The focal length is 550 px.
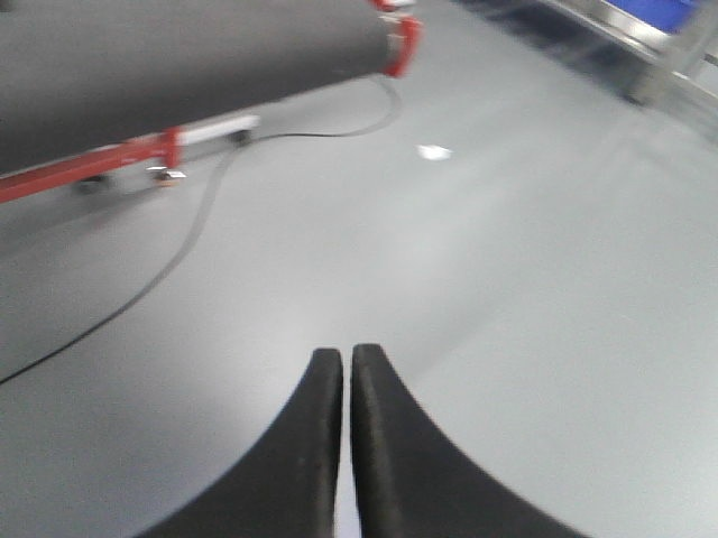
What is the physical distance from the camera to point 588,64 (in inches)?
120.20

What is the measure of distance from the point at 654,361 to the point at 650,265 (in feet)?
1.454

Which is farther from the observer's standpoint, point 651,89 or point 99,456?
point 651,89

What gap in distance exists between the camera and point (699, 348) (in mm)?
1671

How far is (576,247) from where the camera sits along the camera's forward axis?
6.122 ft

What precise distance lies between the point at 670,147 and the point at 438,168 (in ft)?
4.368

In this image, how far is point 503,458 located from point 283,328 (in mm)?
586

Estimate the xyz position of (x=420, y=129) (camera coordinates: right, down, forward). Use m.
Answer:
(0.290, -0.448, 2.144)

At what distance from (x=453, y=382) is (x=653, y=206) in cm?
133.6

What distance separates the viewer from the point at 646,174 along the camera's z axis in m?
2.349

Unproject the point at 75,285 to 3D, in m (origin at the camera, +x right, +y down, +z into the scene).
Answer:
(-0.622, 0.094, 1.281)

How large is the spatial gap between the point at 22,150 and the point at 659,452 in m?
1.493

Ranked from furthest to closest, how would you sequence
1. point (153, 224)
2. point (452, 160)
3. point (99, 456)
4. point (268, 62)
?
1. point (452, 160)
2. point (153, 224)
3. point (99, 456)
4. point (268, 62)

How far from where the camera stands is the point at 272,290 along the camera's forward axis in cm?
141.6

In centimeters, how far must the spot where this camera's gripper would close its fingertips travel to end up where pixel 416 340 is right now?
133.4

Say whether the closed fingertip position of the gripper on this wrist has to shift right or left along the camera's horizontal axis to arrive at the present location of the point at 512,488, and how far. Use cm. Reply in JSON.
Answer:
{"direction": "right", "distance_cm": 36.1}

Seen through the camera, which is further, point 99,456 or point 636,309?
point 636,309

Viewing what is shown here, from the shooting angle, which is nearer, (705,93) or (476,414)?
(476,414)

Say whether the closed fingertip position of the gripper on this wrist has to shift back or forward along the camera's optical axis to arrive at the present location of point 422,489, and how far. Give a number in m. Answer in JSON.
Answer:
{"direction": "back", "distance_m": 0.054}

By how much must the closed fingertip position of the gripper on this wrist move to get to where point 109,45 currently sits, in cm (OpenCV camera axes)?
(-25.3, -24.4, 47.5)

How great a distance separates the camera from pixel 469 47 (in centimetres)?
281.2

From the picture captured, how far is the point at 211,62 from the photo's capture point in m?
0.646

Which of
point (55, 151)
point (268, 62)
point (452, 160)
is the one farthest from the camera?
point (452, 160)

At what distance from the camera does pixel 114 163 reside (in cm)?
143.0

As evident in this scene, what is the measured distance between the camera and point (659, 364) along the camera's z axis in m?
1.577

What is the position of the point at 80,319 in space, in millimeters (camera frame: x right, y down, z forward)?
(-584, 167, 1223)

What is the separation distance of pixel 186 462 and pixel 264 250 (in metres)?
0.595
